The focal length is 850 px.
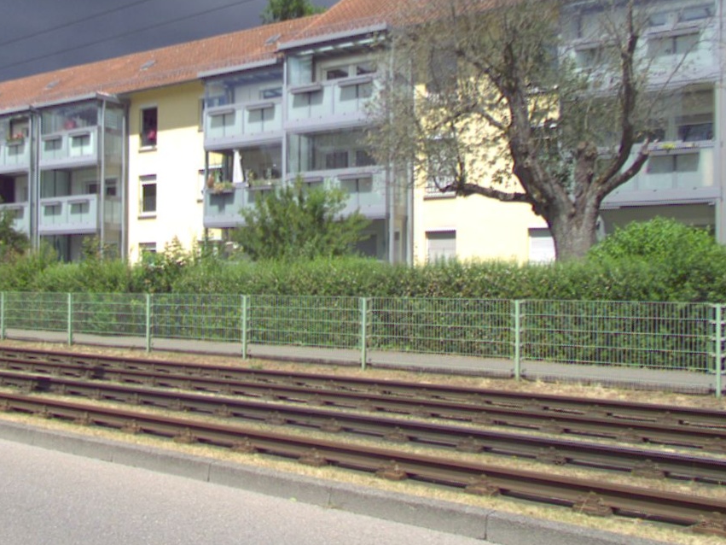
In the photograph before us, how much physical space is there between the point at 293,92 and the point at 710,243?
13.4m

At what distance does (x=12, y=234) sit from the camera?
27465 mm

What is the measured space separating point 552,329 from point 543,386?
108 inches

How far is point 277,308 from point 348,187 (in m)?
7.68

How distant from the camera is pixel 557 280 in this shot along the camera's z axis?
15008 mm

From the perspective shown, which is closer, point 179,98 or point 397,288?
point 397,288

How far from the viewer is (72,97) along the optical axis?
3173 centimetres

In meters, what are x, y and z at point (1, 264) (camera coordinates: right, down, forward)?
(-10.45, -0.21, 23.29)

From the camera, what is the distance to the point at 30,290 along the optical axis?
72.4 feet

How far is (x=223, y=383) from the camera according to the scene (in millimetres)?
11918

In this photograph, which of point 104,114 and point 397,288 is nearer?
point 397,288

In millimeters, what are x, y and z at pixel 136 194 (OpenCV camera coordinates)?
(-8983, -3012, 32788)

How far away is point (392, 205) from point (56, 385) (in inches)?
559

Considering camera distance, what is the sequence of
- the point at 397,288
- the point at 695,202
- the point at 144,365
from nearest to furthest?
the point at 144,365
the point at 397,288
the point at 695,202

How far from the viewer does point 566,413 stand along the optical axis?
30.9ft

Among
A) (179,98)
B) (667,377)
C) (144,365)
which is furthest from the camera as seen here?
(179,98)

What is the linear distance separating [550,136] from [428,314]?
5813mm

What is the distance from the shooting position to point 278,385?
11.5 m

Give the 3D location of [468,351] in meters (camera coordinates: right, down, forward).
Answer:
(1.81, 1.38, 16.00)

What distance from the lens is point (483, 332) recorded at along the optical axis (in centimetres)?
1571

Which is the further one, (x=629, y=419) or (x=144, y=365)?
(x=144, y=365)

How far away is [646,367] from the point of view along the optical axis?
46.9 ft

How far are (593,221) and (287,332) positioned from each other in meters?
6.16
